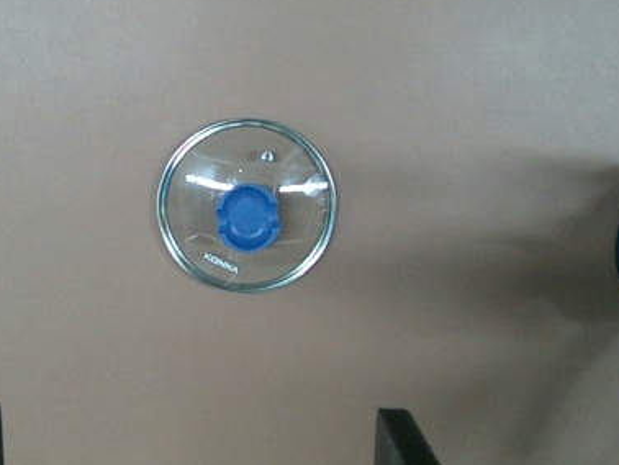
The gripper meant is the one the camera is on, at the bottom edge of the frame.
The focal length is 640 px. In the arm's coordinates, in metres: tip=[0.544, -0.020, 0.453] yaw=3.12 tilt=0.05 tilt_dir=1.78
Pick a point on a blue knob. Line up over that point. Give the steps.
Blue knob: at (248, 210)
Where the gripper would land: (213, 203)
Error right in the image ≈ 0.031 m
Error up in the image ≈ 0.002 m
Image right, in the arm's axes = (cos(yaw), sin(yaw)) = (cos(3.12), sin(3.12)) = (-1.000, 0.022)
Image up, in the arm's axes = (-sin(yaw), cos(yaw)) = (-0.022, -1.000)
Move = error right × image right + error up × image up = 0.031 × (-1.000, 0.022) + 0.002 × (-0.022, -1.000) = (-0.031, -0.001) m
New position = tip + move = (0.544, -0.020) + (-0.031, -0.001) = (0.513, -0.021) m
Length of the move = √((-0.031)² + (-0.001)²) = 0.031 m
Lined up before moving (within 0.02 m)? 0.031 ≥ 0.02, so no
